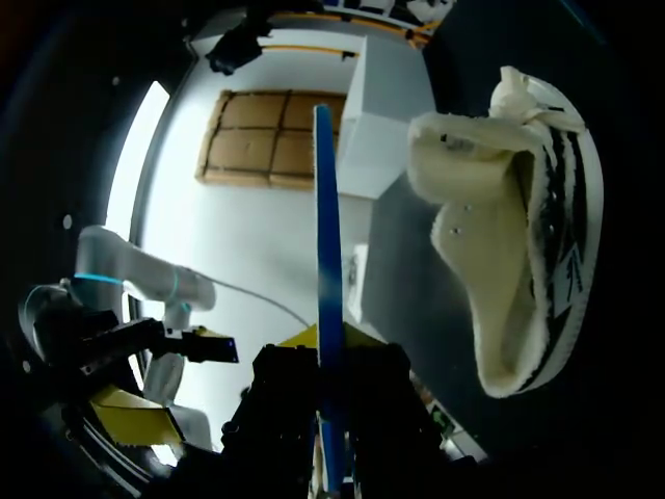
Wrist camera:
How much distance separates the camera from pixel (483,123)? 0.2 ft
When you look at this picture and think about how far things are from the camera, which would you say is nearer, pixel (403,205) or pixel (222,323)? pixel (403,205)
What is the distance between the camera and pixel (474,314)? 0.4 ft
Give me the range from the camera to pixel (315,99). 4.6 ft
distance from camera to pixel (306,112)? 4.6 ft
Say how far pixel (222,323) is from pixel (315,99). 6.0 ft
I need the actual distance from pixel (474,314) to pixel (483,123), not the on-screen one. 0.4 ft
